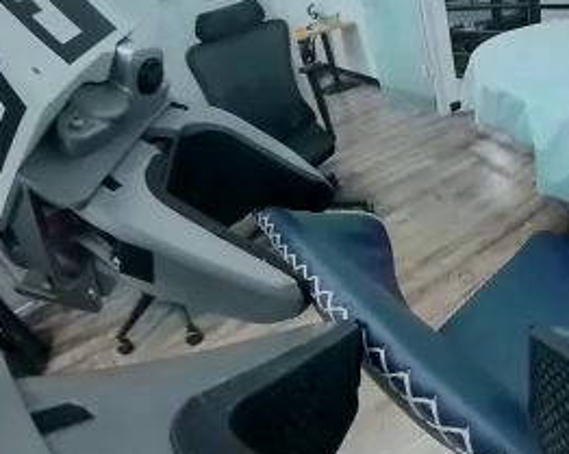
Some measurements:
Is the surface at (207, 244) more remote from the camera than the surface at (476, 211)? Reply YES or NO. NO.
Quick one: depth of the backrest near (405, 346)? The picture puts the backrest near (405, 346) at a depth of 10 cm.
